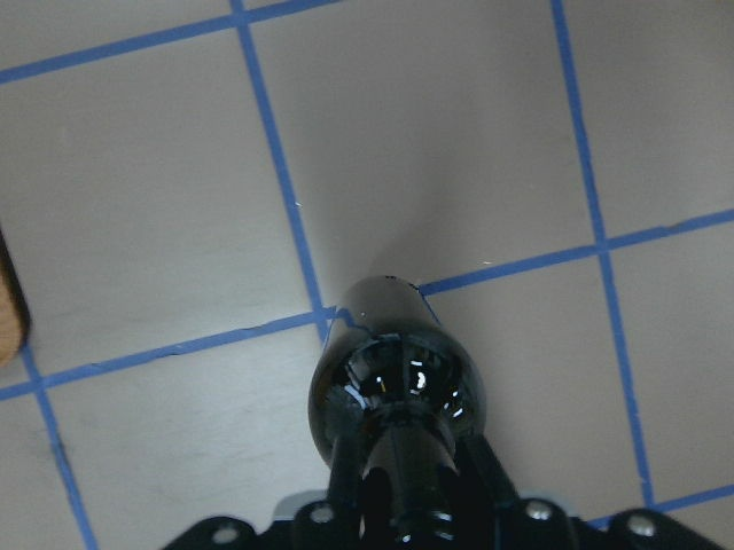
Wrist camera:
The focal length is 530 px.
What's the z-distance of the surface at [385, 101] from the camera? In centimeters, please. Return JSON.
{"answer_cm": 42.1}
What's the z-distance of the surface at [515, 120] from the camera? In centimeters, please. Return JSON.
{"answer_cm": 42.6}
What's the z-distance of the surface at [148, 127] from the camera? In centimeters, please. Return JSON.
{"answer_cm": 41.7}
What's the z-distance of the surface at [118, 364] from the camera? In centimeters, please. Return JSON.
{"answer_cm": 43.8}
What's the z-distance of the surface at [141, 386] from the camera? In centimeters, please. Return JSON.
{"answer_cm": 44.1}
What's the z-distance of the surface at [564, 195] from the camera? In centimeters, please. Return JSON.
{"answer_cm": 43.4}
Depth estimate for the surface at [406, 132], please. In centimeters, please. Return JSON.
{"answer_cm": 42.4}
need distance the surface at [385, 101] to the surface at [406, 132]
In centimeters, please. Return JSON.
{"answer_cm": 2.9}
